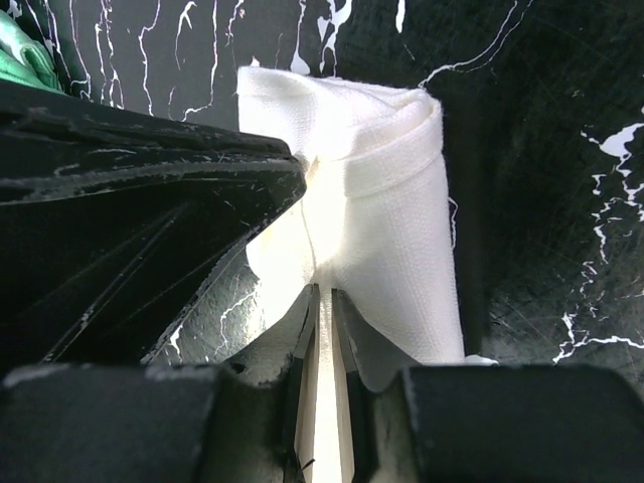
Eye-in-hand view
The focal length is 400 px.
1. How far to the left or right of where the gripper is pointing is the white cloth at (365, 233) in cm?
right: 1.3 centimetres
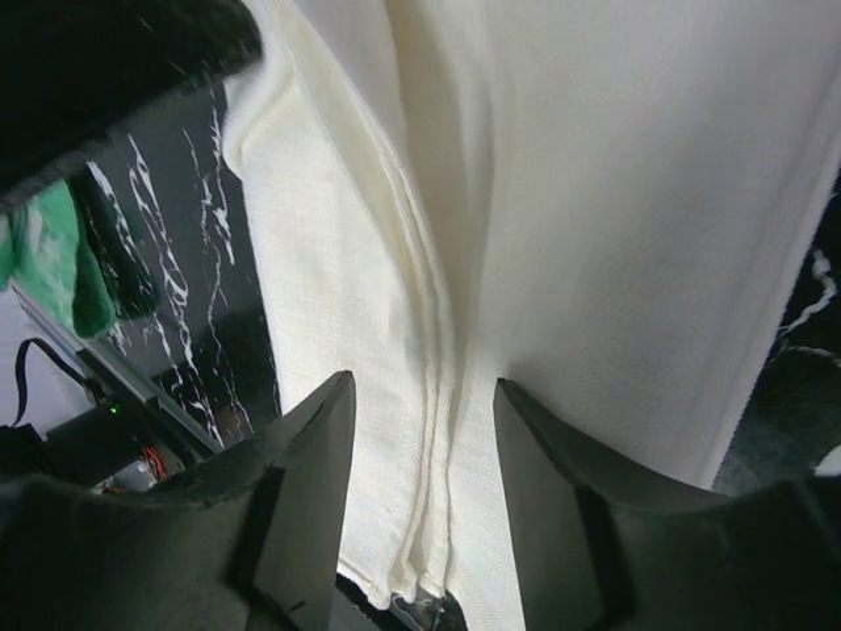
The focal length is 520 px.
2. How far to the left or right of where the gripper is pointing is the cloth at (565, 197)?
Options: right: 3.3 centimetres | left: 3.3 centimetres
right: 3.3 centimetres
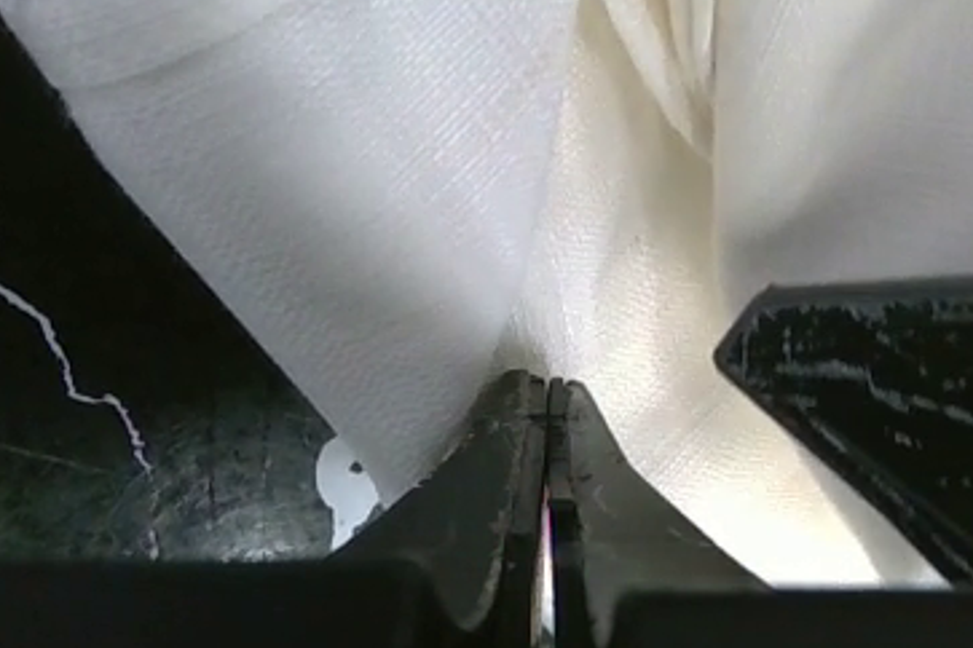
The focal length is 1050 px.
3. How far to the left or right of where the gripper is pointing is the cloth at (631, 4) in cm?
right: 0.9 centimetres
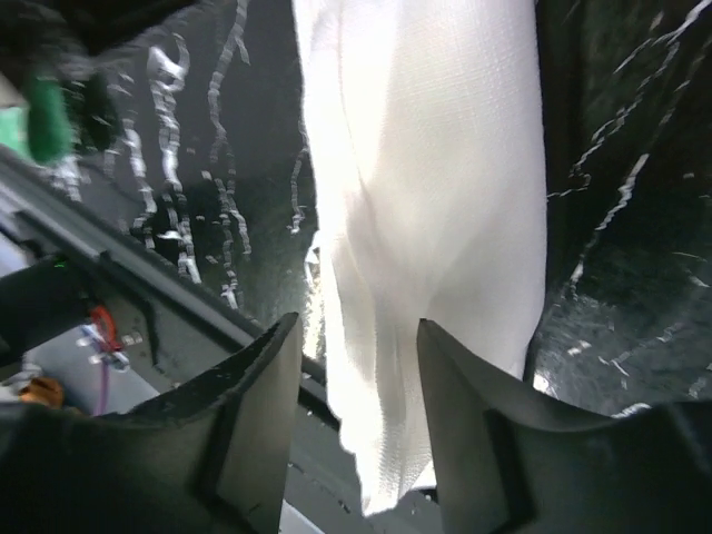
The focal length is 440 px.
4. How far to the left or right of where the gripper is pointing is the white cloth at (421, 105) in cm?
right: 2.0 centimetres
